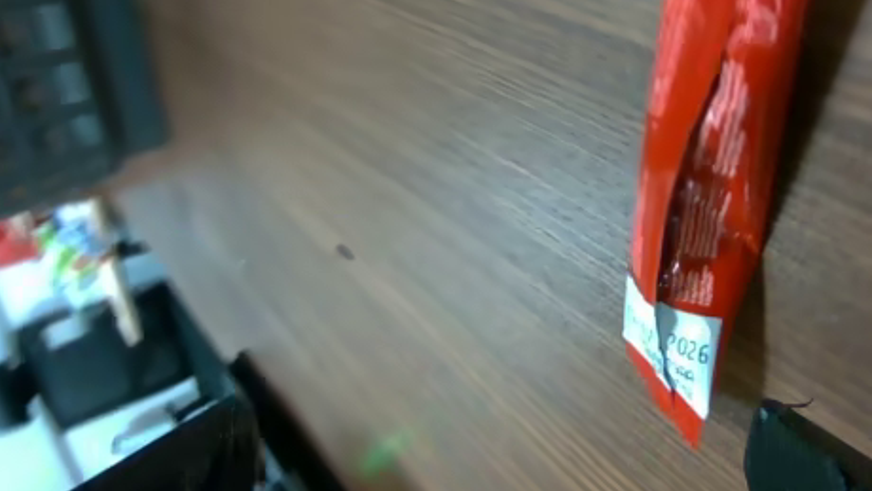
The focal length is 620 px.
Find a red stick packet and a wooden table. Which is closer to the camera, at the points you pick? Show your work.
Red stick packet: pixel (725, 146), depth ≈ 11.0 cm
Wooden table: pixel (414, 146), depth ≈ 21.0 cm
Comparison: 11.0 < 21.0
Answer: red stick packet
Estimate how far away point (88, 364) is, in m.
2.19
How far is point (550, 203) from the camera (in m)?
0.17
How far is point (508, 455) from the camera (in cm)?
23.0
